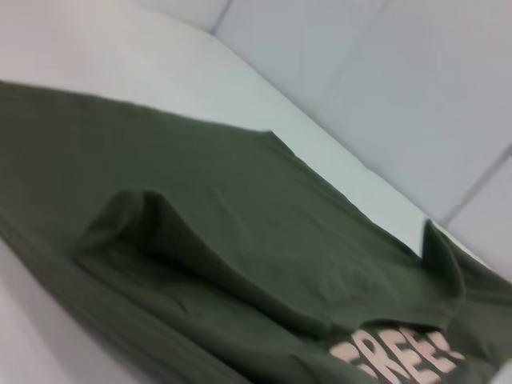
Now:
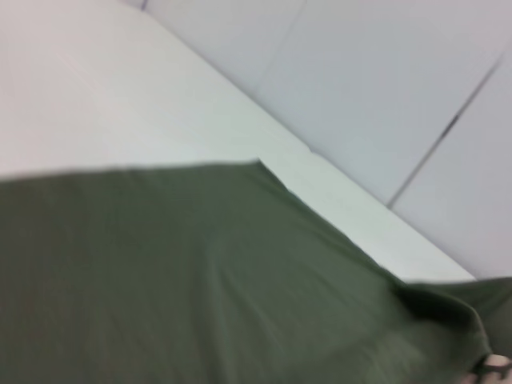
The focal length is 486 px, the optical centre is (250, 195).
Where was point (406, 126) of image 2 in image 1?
[466, 144]
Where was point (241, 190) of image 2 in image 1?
[291, 185]
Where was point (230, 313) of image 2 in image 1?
[272, 284]
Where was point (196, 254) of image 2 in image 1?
[243, 230]
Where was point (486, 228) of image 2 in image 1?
out of view
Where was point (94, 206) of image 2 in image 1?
[151, 175]
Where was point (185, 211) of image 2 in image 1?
[235, 193]
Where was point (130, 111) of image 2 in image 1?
[191, 106]
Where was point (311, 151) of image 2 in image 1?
[365, 167]
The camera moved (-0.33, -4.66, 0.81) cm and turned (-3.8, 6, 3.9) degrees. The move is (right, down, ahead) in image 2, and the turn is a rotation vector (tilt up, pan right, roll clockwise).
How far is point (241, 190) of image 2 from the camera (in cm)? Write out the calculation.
In image 1: (291, 185)
Lens distortion: small
Corrected for the turn = (291, 185) rotated by (3.8, -6, -3.9) degrees = (238, 152)
Disparity in y = 152 - 190 = -38 px
Pixels from centre = 152 - 195 = -43 px
Depth = (focal length * move down - pixels from centre * move ahead) / disparity = (486 * (-4.66) - (-43) * 0.81) / (-38) = (-2264.76 - (-34.83)) / (-38) = -2229.93 / (-38) = 58.7 cm
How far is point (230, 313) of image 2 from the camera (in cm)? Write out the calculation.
In image 1: (272, 284)
Lens distortion: small
Corrected for the turn = (272, 284) rotated by (3.8, -6, -3.9) degrees = (226, 251)
Disparity in y = 251 - 313 = -62 px
Pixels from centre = 251 - 195 = 56 px
Depth = (focal length * move down - pixels from centre * move ahead) / disparity = (486 * (-4.66) - 56 * 0.81) / (-62) = (-2264.76 - 45.36) / (-62) = -2310.12 / (-62) = 37.3 cm
